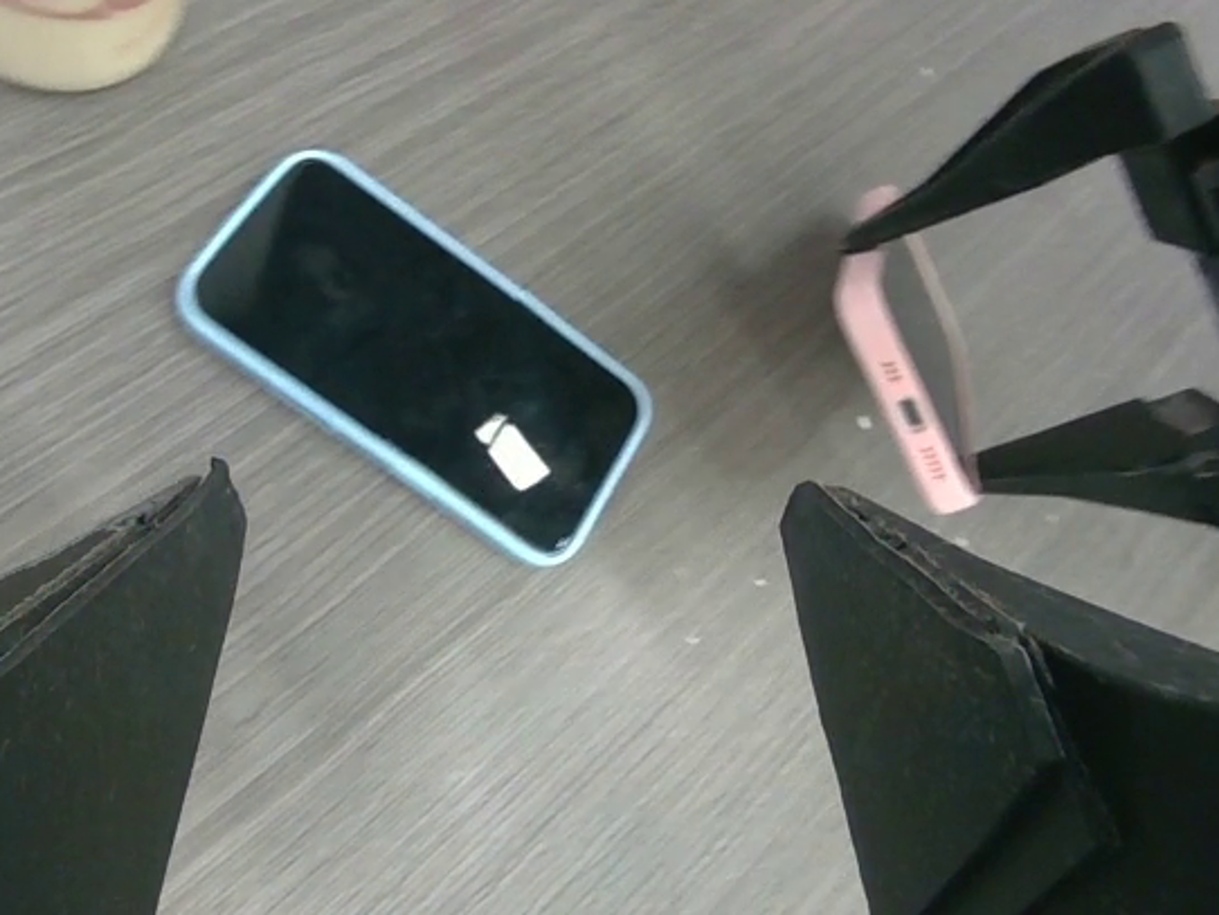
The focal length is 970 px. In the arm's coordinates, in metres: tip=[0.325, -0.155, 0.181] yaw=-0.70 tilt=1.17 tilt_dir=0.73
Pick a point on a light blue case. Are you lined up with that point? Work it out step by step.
Light blue case: at (217, 336)
Spot straight below the gripper: (357, 579)
Error right in the image: about -0.048 m
Error up in the image: about 0.071 m
Image right, in the arm's axes = (cos(yaw), sin(yaw)) = (cos(-0.70), sin(-0.70)) = (0.765, -0.644)
Image up, in the arm's axes = (-sin(yaw), cos(yaw)) = (0.644, 0.765)
Move = error right * image right + error up * image up = -0.048 * (0.765, -0.644) + 0.071 * (0.644, 0.765) = (0.009, 0.085) m
Goal = tip + move = (0.325, -0.155) + (0.009, 0.085) = (0.334, -0.070) m
Distance to move = sqrt(0.009^2 + 0.085^2) = 0.085 m
Lined up (within 0.02 m)? 0.085 >= 0.02, so no
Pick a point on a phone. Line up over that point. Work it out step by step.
Phone: at (336, 295)
Spot straight below the gripper: (357, 579)
Error right in the image: about -0.013 m
Error up in the image: about 0.088 m
Image right, in the arm's axes = (cos(yaw), sin(yaw)) = (cos(-0.70), sin(-0.70)) = (0.765, -0.644)
Image up, in the arm's axes = (-sin(yaw), cos(yaw)) = (0.644, 0.765)
Move = error right * image right + error up * image up = -0.013 * (0.765, -0.644) + 0.088 * (0.644, 0.765) = (0.047, 0.076) m
Goal = tip + move = (0.325, -0.155) + (0.047, 0.076) = (0.372, -0.079) m
Distance to move = sqrt(0.047^2 + 0.076^2) = 0.089 m
Lined up already (within 0.02 m)? 0.089 >= 0.02, so no
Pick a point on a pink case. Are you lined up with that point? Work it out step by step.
Pink case: at (938, 466)
Spot straight below the gripper: (357, 579)
Error right in the image: about 0.149 m
Error up in the image: about 0.027 m
Image right, in the arm's axes = (cos(yaw), sin(yaw)) = (cos(-0.70), sin(-0.70)) = (0.765, -0.644)
Image up, in the arm's axes = (-sin(yaw), cos(yaw)) = (0.644, 0.765)
Move = error right * image right + error up * image up = 0.149 * (0.765, -0.644) + 0.027 * (0.644, 0.765) = (0.131, -0.075) m
Goal = tip + move = (0.325, -0.155) + (0.131, -0.075) = (0.456, -0.230) m
Distance to move = sqrt(0.131^2 + (-0.075)^2) = 0.151 m
Lined up (within 0.02 m)? 0.151 >= 0.02, so no
